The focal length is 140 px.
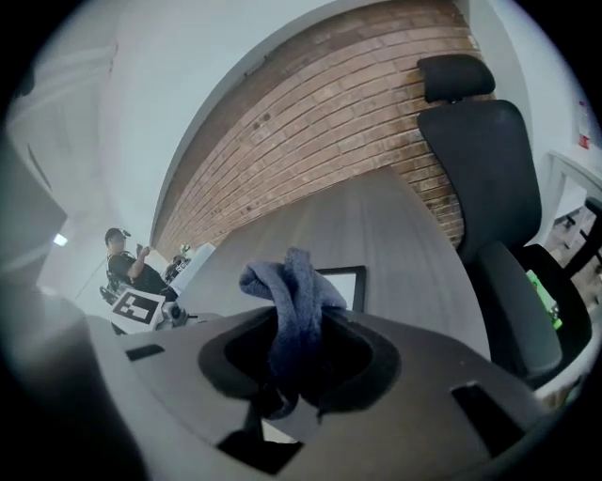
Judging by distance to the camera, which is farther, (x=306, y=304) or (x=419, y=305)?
(x=419, y=305)

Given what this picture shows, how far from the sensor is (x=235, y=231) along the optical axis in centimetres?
102.4

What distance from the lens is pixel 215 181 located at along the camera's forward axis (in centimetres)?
86.0

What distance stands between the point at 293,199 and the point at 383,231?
1.954 ft

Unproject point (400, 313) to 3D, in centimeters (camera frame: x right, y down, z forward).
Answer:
(14.0, 10.7, 16.1)

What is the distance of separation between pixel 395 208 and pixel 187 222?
5.757ft

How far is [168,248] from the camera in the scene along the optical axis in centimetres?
212.4

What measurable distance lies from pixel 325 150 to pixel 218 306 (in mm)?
752

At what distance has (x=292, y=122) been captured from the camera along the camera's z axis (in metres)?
0.537

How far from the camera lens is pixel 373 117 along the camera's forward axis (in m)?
0.438

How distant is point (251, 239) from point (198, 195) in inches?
28.84

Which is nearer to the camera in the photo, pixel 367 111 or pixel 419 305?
pixel 419 305

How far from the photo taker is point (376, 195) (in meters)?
0.413

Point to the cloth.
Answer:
[292,291]

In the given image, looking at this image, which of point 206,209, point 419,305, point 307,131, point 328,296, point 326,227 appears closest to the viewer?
point 328,296

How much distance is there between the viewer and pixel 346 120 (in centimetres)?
47.8

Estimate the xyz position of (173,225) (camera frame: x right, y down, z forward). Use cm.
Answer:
(-162.0, -14.0, 147.0)

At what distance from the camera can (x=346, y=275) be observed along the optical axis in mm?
257
